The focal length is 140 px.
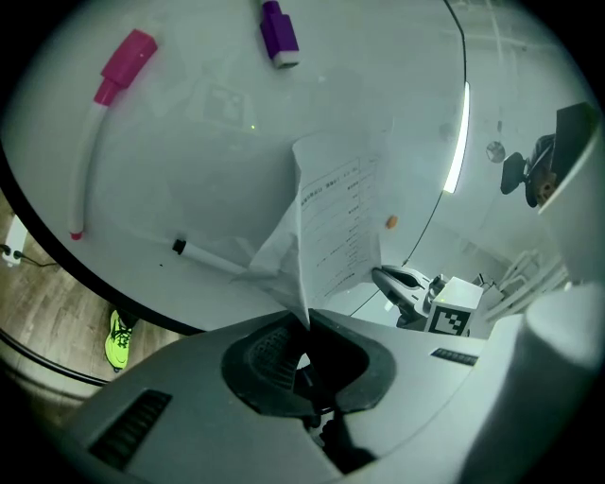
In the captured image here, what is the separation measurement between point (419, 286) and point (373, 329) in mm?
243

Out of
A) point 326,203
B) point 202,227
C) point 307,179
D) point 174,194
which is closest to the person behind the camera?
point 174,194

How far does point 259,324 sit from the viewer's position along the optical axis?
7.6 cm

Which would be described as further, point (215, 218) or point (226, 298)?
point (226, 298)

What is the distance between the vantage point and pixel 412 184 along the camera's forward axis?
0.227 meters

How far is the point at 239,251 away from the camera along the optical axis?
0.115 m

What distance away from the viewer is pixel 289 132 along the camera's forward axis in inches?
3.15

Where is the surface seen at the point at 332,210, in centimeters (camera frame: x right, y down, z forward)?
(3.1, -3.3, 14.6)

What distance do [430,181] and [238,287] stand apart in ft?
1.649

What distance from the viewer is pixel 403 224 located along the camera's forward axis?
1.051ft

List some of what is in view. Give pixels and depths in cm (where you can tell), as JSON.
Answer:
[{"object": "crumpled paper", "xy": [331, 222], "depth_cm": 15.6}, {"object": "pink marker", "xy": [112, 89]}]

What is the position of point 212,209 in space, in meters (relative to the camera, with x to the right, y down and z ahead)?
(-0.059, -0.021, 0.084)

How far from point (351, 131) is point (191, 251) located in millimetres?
161

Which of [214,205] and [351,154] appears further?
[351,154]

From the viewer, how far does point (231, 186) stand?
3.24 inches

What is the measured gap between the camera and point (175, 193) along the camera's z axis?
6.5 cm

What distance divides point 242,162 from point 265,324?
0.099 metres

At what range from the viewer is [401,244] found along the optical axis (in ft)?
1.432
